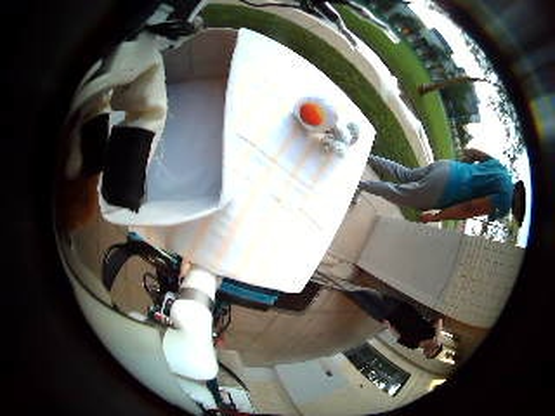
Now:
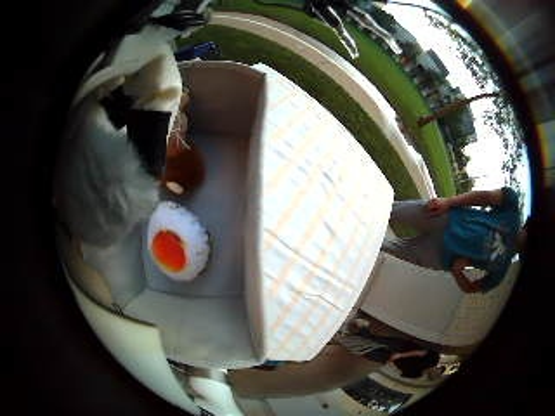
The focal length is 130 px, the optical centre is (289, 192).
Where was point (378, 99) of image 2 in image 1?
[377, 64]
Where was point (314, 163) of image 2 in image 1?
[288, 94]
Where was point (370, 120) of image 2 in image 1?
[366, 82]
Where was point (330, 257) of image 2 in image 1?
[306, 171]
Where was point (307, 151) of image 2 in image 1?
[281, 85]
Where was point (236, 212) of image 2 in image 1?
[222, 126]
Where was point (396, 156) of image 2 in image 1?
[393, 119]
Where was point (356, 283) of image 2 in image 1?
[337, 205]
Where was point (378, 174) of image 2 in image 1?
[356, 111]
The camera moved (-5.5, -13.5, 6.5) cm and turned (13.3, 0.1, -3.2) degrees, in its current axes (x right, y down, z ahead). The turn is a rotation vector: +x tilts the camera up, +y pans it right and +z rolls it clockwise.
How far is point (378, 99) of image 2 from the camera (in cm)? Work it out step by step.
Match in image 1: (377, 64)
Lens distortion: too large to triangulate
Estimated depth: about 231.5 cm
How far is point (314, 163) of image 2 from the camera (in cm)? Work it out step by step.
Match in image 1: (288, 94)
Lens distortion: too large to triangulate
Estimated depth: about 32.0 cm
